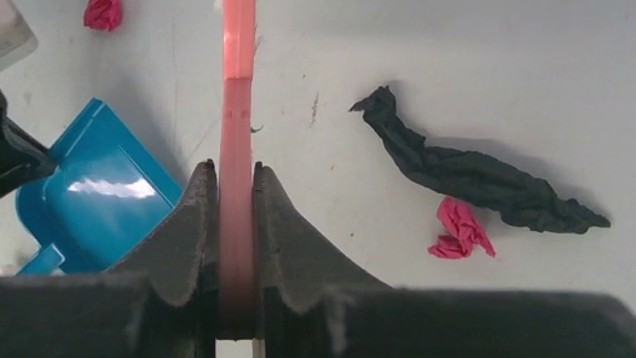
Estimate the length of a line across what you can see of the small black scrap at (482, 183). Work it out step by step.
Physical size ≈ 13.6 cm
Edges: (352, 106), (568, 233)
Size in the image = √((568 - 352)² + (233 - 106)²) = 251 px
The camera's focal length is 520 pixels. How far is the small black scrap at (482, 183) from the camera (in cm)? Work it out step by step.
Depth = focal length × physical size / size in the image = 520 × 13.6 / 251 = 28.2 cm
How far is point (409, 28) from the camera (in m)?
0.33
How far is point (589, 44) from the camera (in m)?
0.28
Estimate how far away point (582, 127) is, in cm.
27.7
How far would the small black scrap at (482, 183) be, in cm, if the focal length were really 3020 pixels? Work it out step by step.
Depth = focal length × physical size / size in the image = 3020 × 13.6 / 251 = 163.6 cm
